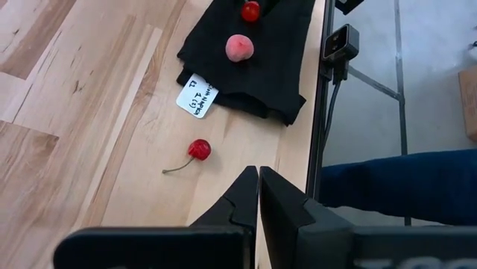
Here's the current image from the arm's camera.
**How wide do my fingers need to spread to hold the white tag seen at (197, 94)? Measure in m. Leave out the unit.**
0.036

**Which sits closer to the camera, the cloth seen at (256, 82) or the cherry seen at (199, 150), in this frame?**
cherry

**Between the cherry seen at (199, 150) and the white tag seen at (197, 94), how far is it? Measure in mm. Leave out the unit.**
70

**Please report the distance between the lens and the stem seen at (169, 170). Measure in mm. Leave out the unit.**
249

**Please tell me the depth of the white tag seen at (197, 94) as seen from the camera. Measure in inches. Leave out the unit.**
11.1

